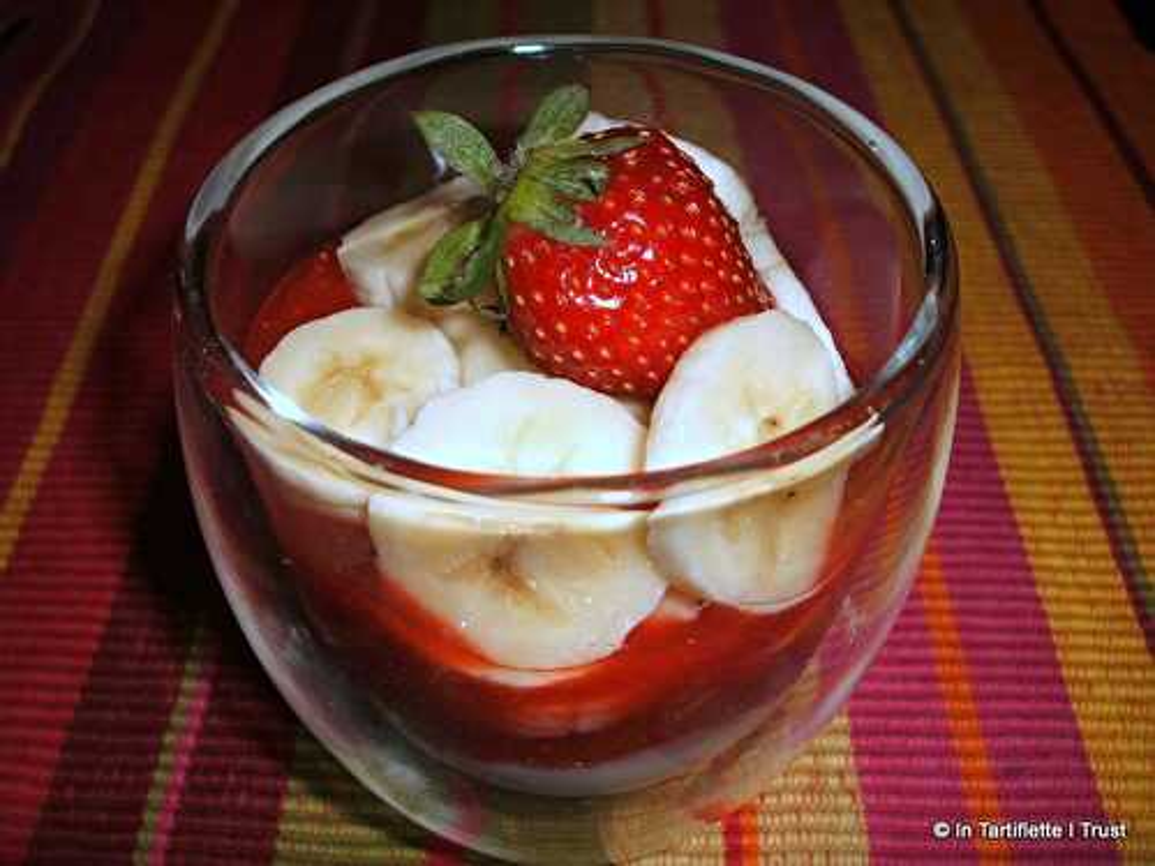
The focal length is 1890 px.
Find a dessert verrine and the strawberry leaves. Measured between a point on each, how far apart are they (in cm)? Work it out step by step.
Dessert verrine: pixel (557, 386), depth ≈ 21.0 cm
Strawberry leaves: pixel (516, 190), depth ≈ 21.0 cm
Offset across the image ≈ 2.2 cm
Depth offset = 21.0 − 21.0 = 0.0 cm
Total distance = √(offset across the image² + depth offset²) = √(2.2² + 0.0²) = 2.2 cm
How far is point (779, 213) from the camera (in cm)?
26.1
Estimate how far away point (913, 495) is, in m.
0.211
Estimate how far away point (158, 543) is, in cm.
27.4
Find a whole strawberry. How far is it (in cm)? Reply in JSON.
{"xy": [594, 245], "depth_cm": 21.0}
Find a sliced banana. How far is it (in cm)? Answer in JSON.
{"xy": [520, 576], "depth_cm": 19.3}
